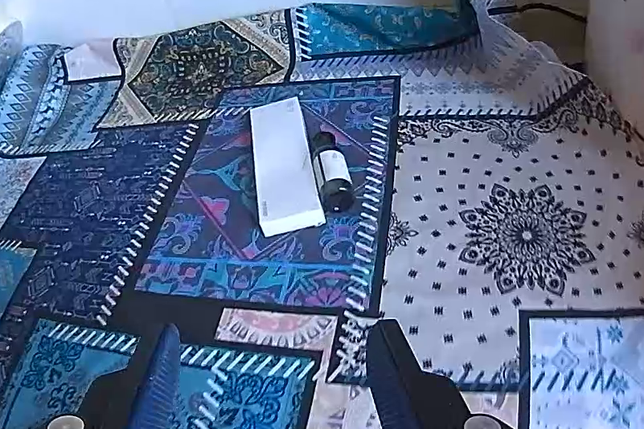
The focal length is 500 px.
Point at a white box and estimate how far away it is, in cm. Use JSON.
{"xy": [289, 204], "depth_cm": 39.1}
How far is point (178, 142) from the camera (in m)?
0.515
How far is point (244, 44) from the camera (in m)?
0.567
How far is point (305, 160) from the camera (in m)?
0.418
